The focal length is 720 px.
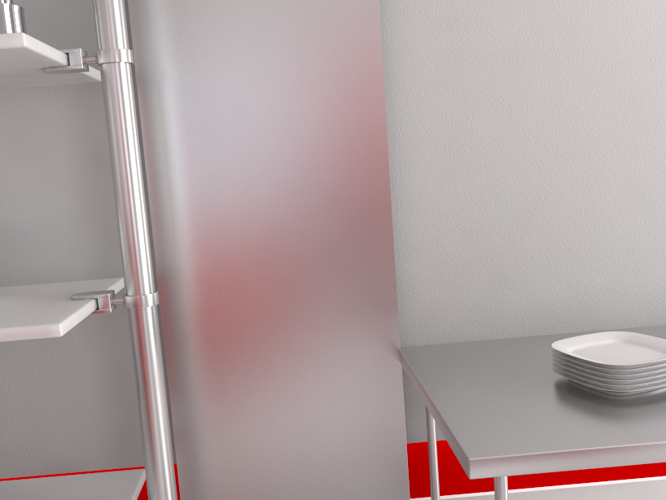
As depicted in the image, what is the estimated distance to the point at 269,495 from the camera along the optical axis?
1.88 meters

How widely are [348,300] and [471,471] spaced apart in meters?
0.72

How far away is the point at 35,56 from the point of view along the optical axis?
132cm

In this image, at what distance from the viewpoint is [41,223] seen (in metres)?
1.82

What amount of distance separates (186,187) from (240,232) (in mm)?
173

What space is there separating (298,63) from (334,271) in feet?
1.70

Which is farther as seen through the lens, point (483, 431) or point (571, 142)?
point (571, 142)

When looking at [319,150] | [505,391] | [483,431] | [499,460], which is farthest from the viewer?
[319,150]

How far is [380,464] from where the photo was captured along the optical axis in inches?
74.4

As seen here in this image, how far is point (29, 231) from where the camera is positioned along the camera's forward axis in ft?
5.98

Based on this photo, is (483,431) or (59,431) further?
(59,431)

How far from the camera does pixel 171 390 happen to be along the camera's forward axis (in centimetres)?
183

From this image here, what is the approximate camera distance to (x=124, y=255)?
4.96 ft

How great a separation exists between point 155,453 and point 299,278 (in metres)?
0.54

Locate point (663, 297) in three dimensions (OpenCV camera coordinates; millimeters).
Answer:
(881, 128, 1961)

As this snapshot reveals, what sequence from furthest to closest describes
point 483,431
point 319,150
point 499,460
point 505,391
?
point 319,150 → point 505,391 → point 483,431 → point 499,460

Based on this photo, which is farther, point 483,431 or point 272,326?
point 272,326

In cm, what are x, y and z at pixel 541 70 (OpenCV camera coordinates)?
(53, -46, 187)

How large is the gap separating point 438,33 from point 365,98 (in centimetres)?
26

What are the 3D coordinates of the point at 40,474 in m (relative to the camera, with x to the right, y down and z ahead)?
(-0.78, 0.60, 1.90)

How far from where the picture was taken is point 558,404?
1390 millimetres

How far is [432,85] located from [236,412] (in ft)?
3.20

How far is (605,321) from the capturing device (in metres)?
1.96
